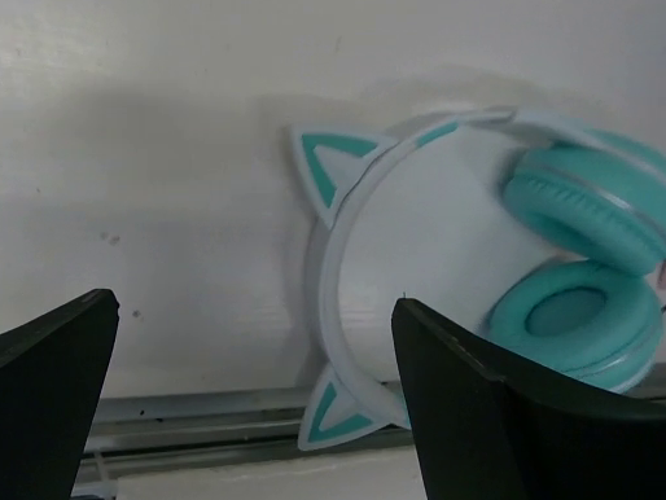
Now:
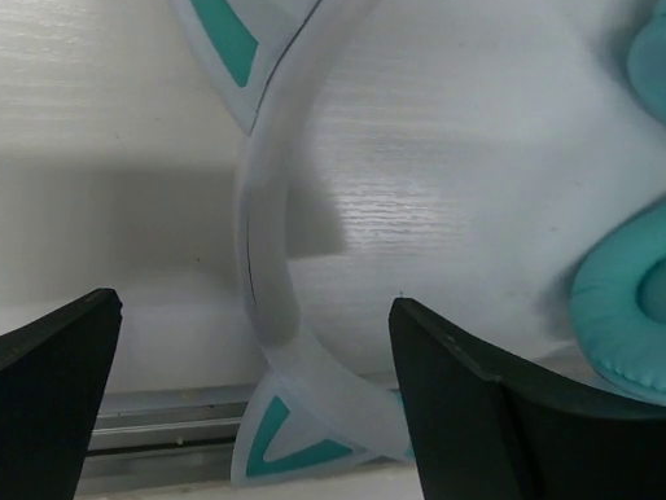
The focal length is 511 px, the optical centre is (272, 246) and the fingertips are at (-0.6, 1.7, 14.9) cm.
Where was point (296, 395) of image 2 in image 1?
[342, 379]
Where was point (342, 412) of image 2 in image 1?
[366, 393]
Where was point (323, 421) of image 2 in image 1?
[357, 398]
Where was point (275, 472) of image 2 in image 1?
[325, 438]
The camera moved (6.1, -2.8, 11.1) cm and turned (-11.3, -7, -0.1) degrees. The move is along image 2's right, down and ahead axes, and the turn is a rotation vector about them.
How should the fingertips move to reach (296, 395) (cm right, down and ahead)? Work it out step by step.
In image 1: (342, 379)
Lens distortion: small
With the camera's turn undone = (342, 379) rotated by (11.3, 7, 0.1) degrees = (404, 277)
Disparity in y = 277 - 395 = -118 px
Pixels from centre = 277 - 246 = 31 px
Depth = (focal length * move down - pixels from centre * move ahead) / disparity = (511 * (-2.8) - 31 * 11.1) / (-118) = (-1430.8 - 344.1) / (-118) = -1774.9 / (-118) = 15.0 cm
Right of the camera = (x - centre x) * depth / focal length = (296 - 272) * 15.0 / 511 = 0.7 cm
Down from the camera = (y - centre y) * depth / focal length = (395 - 246) * 15.0 / 511 = 4.4 cm
Offset = (right, down, depth) - fingertips = (0.7, 4.4, 15.0) - (-0.6, 1.7, 14.9) = (1.3, 2.7, 0.1) cm
Between the fingers? maybe
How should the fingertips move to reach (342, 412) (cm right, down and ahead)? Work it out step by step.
In image 1: (366, 393)
Lens distortion: small
With the camera's turn undone = (366, 393) rotated by (11.3, 7, 0.1) degrees = (428, 291)
Disparity in y = 291 - 412 = -121 px
Pixels from centre = 291 - 246 = 45 px
Depth = (focal length * move down - pixels from centre * move ahead) / disparity = (511 * (-2.8) - 45 * 11.1) / (-121) = (-1430.8 - 499.5) / (-121) = -1930.3 / (-121) = 16.0 cm
Right of the camera = (x - centre x) * depth / focal length = (342 - 272) * 16.0 / 511 = 2.2 cm
Down from the camera = (y - centre y) * depth / focal length = (412 - 246) * 16.0 / 511 = 5.2 cm
Offset = (right, down, depth) - fingertips = (2.2, 5.2, 16.0) - (-0.6, 1.7, 14.9) = (2.8, 3.5, 1.1) cm
Between the fingers? no
